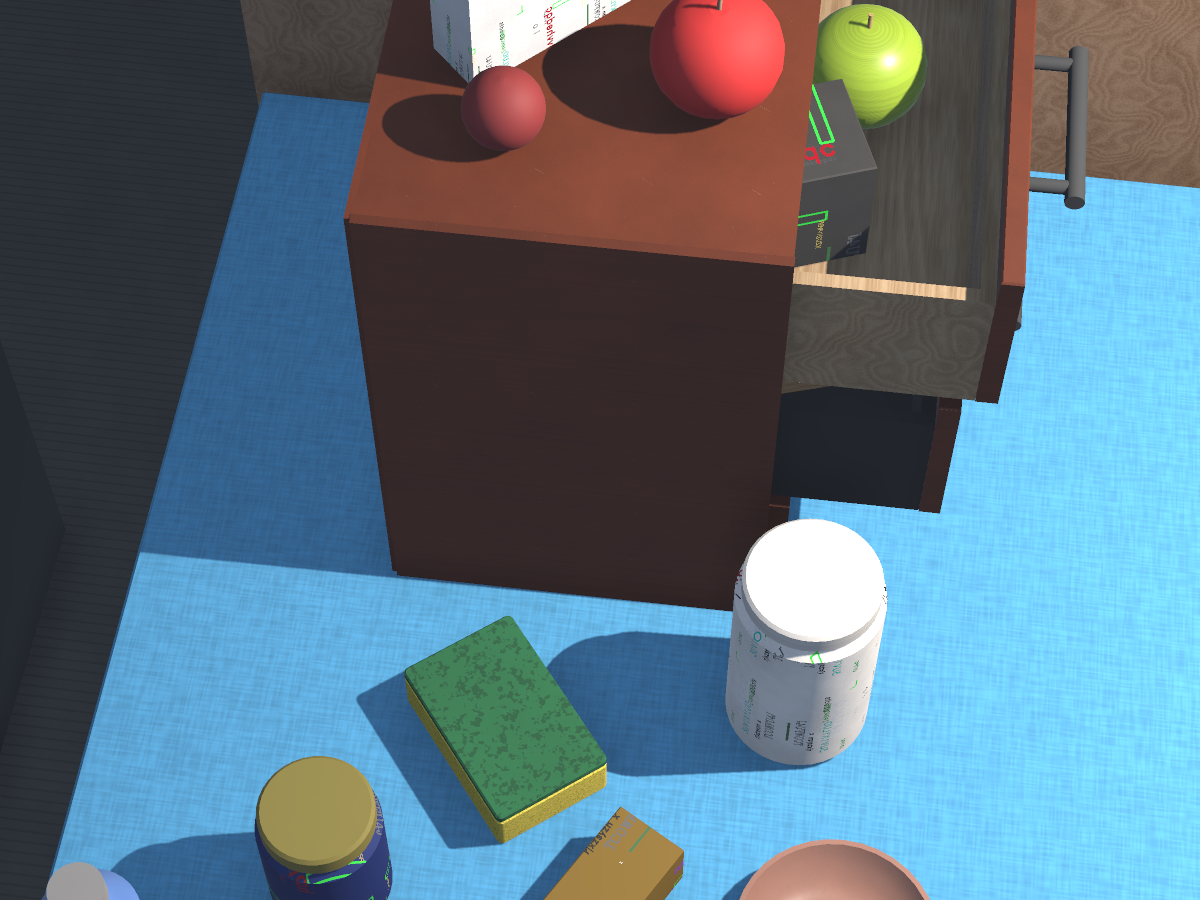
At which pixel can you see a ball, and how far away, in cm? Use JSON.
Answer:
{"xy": [503, 108], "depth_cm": 125.1}

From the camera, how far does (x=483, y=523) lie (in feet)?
4.879

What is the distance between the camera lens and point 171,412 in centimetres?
242.1

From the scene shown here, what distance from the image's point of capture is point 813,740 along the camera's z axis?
57.05 inches

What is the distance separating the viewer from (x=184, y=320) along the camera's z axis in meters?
2.480

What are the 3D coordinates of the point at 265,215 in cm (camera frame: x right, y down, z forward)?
(-22.6, -15.8, 170.5)

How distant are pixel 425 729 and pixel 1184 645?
1.506 ft

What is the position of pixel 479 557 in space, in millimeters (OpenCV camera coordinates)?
(-72, 65, 1521)

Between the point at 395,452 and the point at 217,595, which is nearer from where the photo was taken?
the point at 395,452

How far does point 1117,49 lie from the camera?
1.638 m

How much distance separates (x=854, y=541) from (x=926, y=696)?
0.531 ft

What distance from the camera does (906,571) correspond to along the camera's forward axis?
61.15 inches

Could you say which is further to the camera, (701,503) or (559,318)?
(701,503)

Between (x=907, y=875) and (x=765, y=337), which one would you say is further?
(x=907, y=875)

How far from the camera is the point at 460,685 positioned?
4.824ft

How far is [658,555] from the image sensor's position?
1.493m

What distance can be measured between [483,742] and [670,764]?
4.49 inches

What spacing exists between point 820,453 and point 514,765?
250mm
